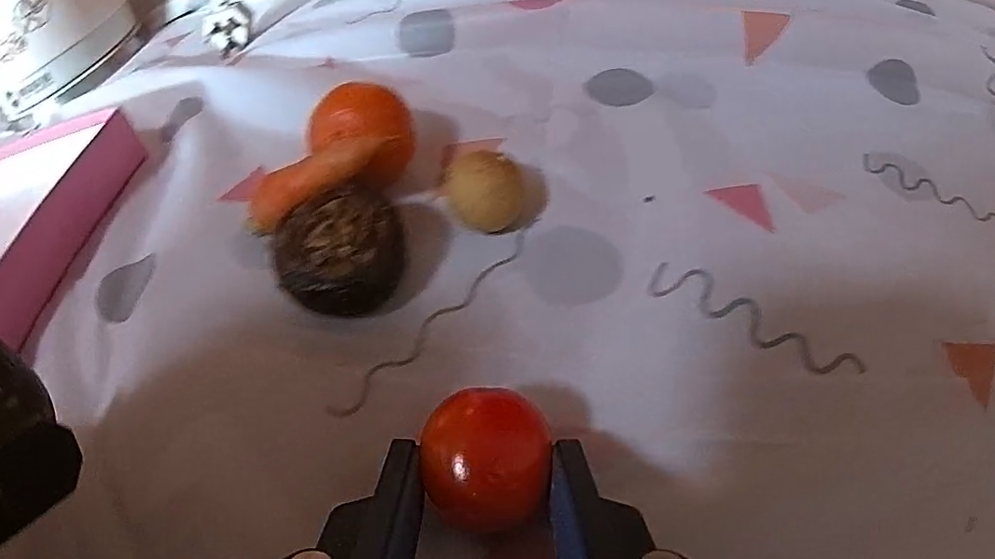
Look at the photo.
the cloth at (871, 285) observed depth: 0.149 m
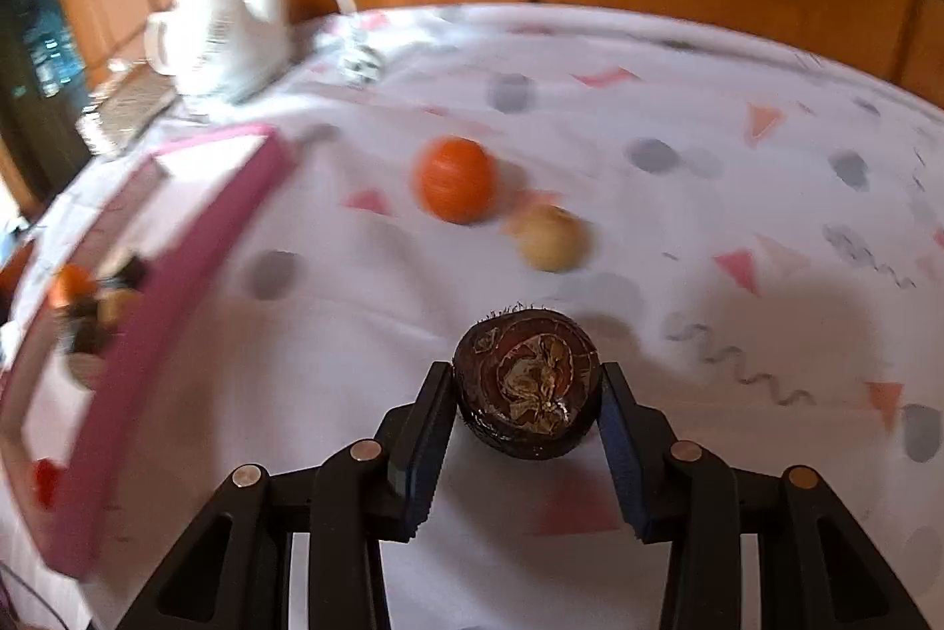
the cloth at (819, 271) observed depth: 0.162 m
